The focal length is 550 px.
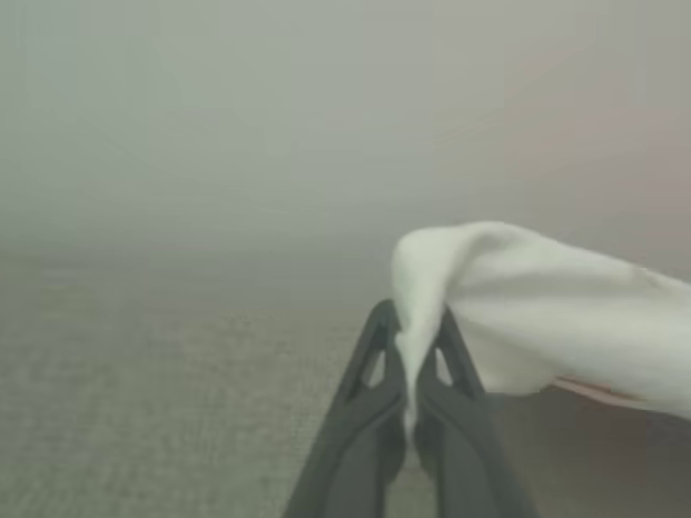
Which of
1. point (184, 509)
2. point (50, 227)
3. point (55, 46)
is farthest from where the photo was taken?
point (50, 227)

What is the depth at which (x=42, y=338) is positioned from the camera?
8.37 inches

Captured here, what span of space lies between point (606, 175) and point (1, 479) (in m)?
0.32

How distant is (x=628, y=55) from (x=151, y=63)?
261 millimetres

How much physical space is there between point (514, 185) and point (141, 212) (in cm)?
24.2

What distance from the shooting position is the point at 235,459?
0.17 meters

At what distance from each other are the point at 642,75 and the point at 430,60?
0.12 meters

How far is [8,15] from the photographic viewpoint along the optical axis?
0.31 m

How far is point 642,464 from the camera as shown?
0.596 ft

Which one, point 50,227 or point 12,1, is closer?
point 12,1

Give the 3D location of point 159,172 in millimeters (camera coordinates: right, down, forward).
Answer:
(-114, -53, 359)

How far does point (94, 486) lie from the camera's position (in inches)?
6.38

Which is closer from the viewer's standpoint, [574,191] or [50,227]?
[574,191]

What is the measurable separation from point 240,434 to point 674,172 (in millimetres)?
293

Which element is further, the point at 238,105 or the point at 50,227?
the point at 50,227

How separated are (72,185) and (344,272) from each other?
0.18m

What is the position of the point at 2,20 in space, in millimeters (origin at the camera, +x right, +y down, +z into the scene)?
(-181, -127, 316)

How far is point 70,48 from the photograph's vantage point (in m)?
0.32

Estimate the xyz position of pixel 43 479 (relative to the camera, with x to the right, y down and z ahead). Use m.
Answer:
(-0.084, 0.062, 0.162)

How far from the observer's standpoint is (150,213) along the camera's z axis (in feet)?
1.24

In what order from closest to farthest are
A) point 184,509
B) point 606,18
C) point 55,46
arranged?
point 184,509, point 606,18, point 55,46

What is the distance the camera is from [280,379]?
204 millimetres

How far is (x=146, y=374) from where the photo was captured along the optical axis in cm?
20.1
